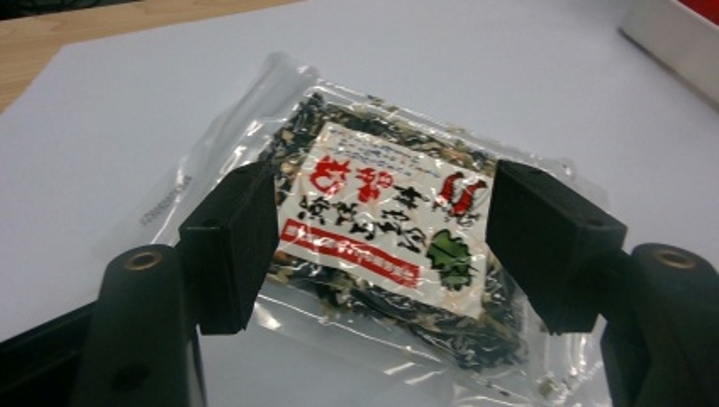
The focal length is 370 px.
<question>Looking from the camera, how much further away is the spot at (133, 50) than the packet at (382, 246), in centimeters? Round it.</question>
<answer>8</answer>
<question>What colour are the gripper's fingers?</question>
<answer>Black</answer>
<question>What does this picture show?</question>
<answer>A clear plastic packet of dark, flaky dried food with a printed label lies on a white surface between two black gripper fingers.</answer>
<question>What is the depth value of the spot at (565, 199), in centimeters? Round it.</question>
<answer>8</answer>
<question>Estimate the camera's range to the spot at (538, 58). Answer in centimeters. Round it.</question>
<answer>35</answer>
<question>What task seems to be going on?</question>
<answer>Picking up a packet</answer>
